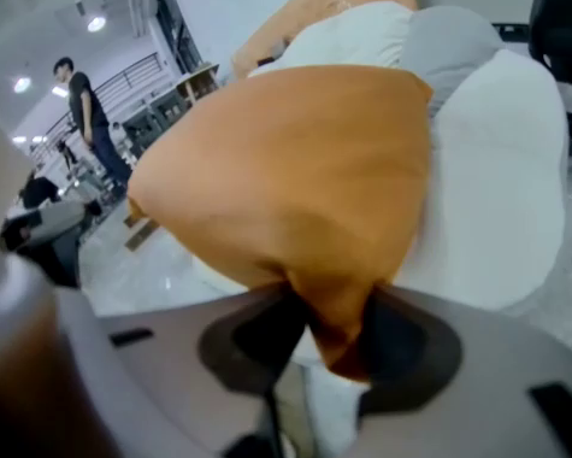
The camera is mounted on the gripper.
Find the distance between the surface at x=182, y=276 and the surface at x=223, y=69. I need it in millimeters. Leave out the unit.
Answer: 2752
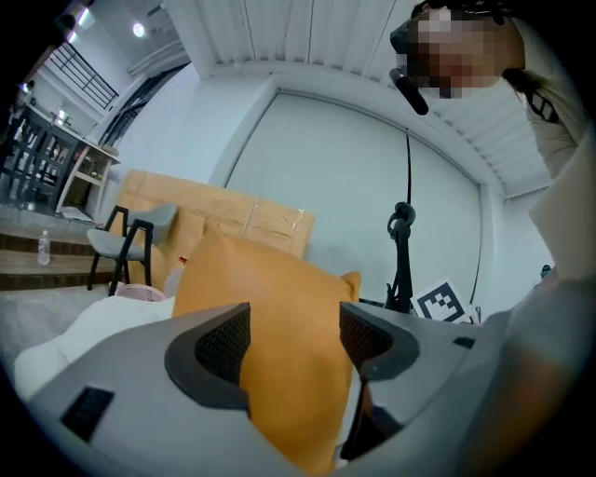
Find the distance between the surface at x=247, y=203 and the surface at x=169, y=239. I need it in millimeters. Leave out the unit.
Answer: 665
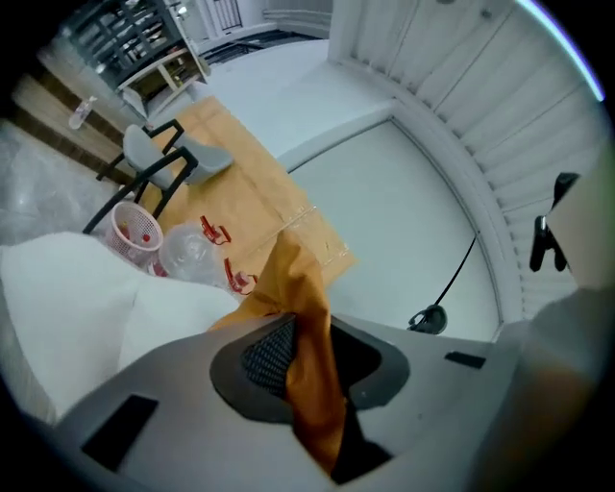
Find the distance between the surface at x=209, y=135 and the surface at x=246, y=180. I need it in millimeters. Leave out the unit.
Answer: 592
